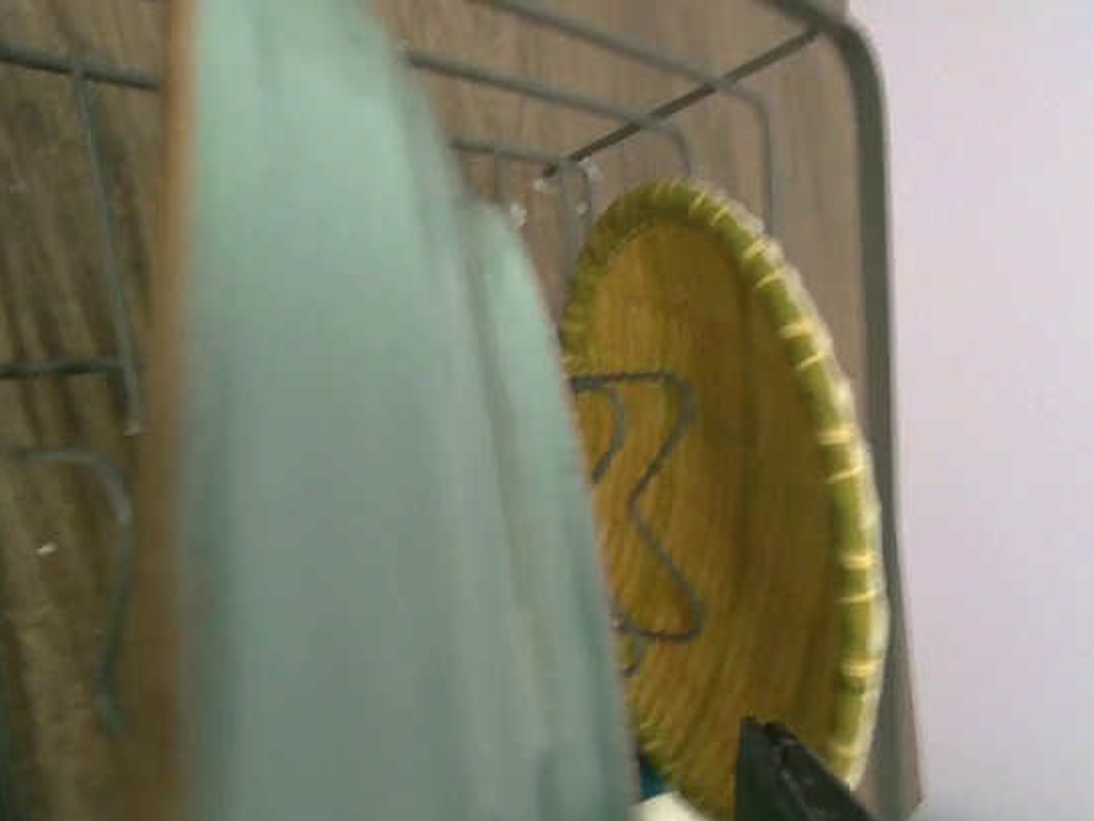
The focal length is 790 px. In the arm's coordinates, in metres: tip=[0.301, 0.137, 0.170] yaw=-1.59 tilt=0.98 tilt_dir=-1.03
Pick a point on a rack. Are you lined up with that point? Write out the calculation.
Rack: at (552, 190)
Spot straight below the gripper: (132, 629)
Error right in the image: about 0.144 m
Error up in the image: about 0.150 m
Image right, in the arm's axes = (cos(yaw), sin(yaw)) = (cos(-1.59), sin(-1.59)) = (-0.019, -1.000)
Image up, in the arm's axes = (-sin(yaw), cos(yaw)) = (1.000, -0.019)
Move = error right * image right + error up * image up = 0.144 * (-0.019, -1.000) + 0.150 * (1.000, -0.019) = (0.147, -0.147) m
New position = tip + move = (0.301, 0.137) + (0.147, -0.147) = (0.448, -0.010) m
Length of the move = sqrt(0.147^2 + (-0.147)^2) = 0.208 m
Lined up (within 0.02 m)? 0.208 >= 0.02, so no
